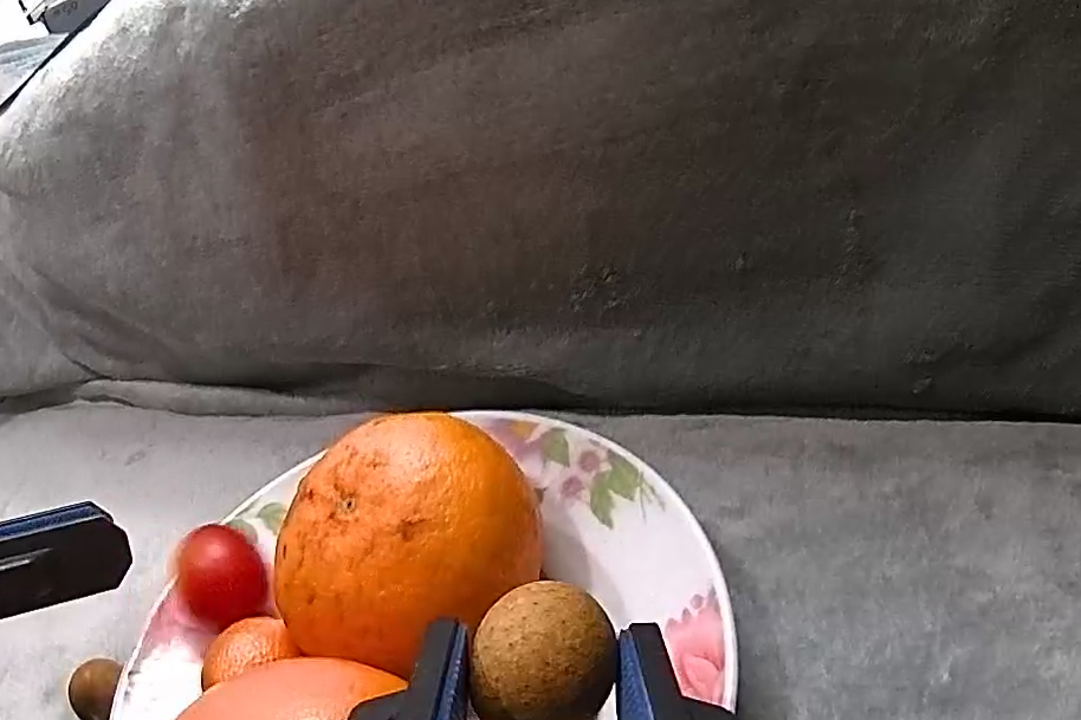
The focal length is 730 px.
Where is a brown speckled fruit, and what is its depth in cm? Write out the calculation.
Location: (545, 642)
Endpoints: (471, 661), (615, 661)
Span in pixels = 615 - 471 = 144 px
Real span ~ 2.3 cm
Distance = focal length * real span / span in pixels = 730 * 2.3 / 144 = 11.7 cm
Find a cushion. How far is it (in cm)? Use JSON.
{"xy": [914, 600], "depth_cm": 17.1}
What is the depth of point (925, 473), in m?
0.196
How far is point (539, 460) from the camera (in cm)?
21.3
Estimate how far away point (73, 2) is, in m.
0.307
